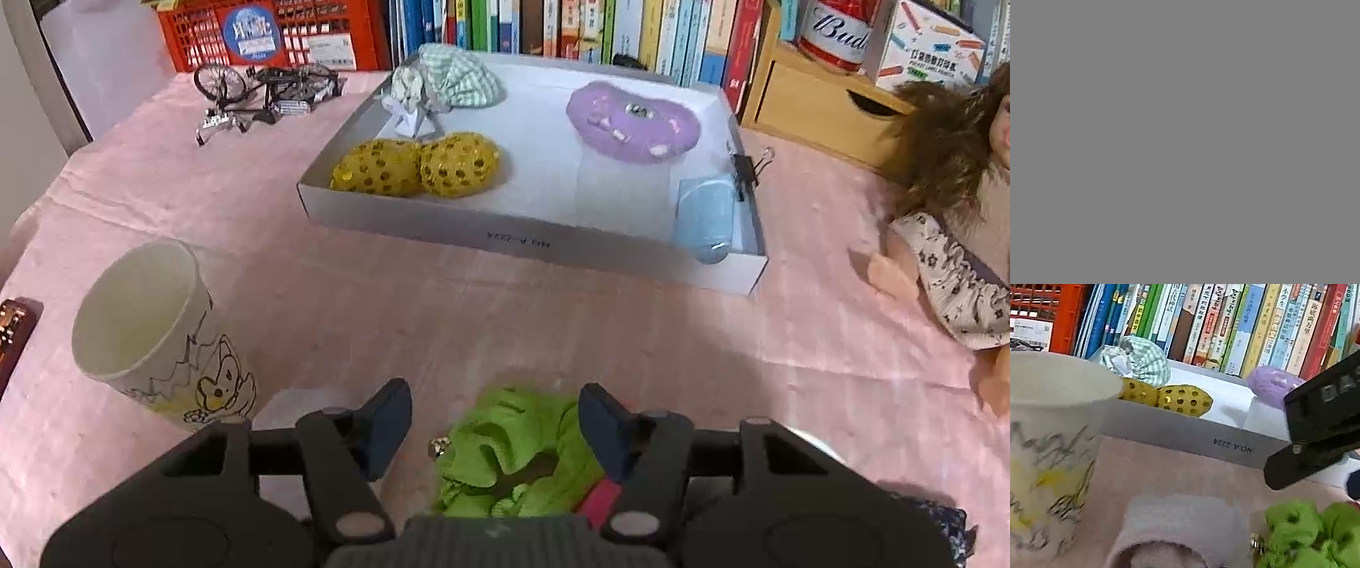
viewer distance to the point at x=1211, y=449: 13.4 in.
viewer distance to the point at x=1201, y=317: 22.0 in.
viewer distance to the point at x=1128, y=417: 12.8 in.
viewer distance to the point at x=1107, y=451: 11.9 in.
